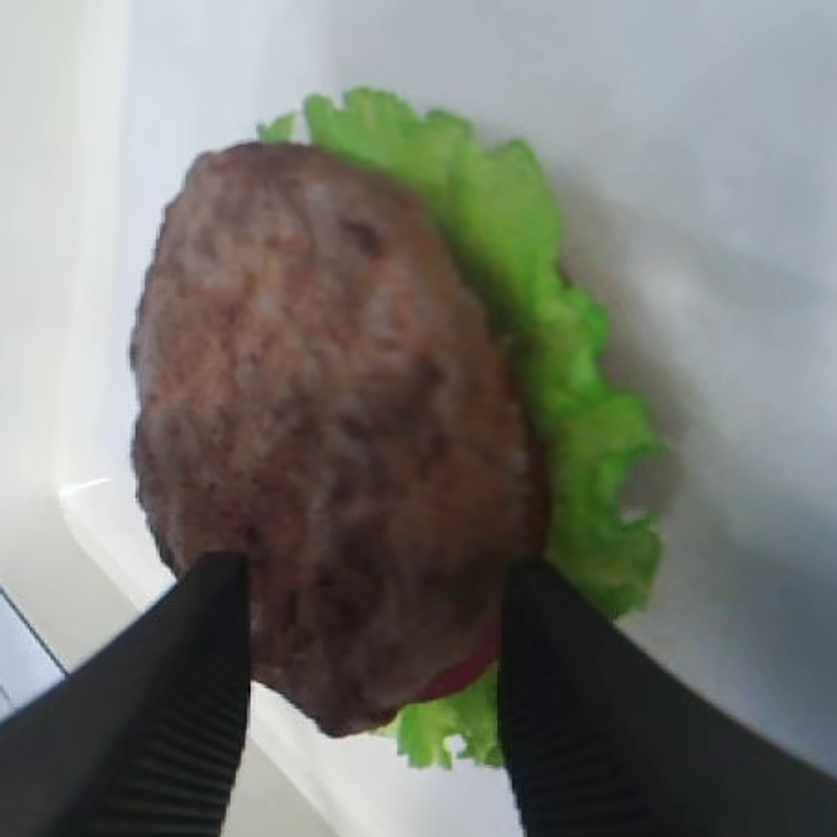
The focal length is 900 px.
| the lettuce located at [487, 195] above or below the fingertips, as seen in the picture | above |
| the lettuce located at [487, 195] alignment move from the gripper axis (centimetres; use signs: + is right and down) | [1, -5] |
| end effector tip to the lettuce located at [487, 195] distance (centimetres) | 6 |
